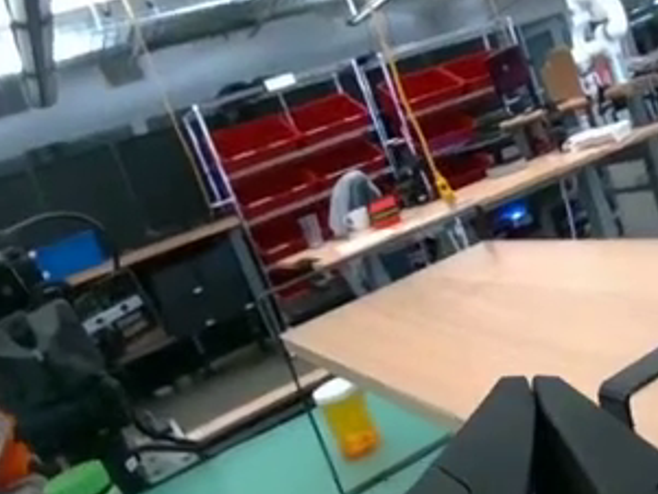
How far off is point (508, 261) from whoever took this picture? Round it. Answer in a sentence. Answer: The camera is 49cm from point (508, 261).
Next: point (64, 318) or point (543, 210), which is closer to the camera? Tell me briefly. Answer: Looks like point (64, 318).
In this picture, how far from the camera is point (68, 488)? Round it. Tell me briefly. Answer: Somewhere near 58cm.
Let me know the depth of point (215, 261). Round it. Tell me briefly. Answer: Approximately 407cm.
i need the depth for point (309, 22)
Round it. Tell me briefly. Answer: Approximately 513cm.
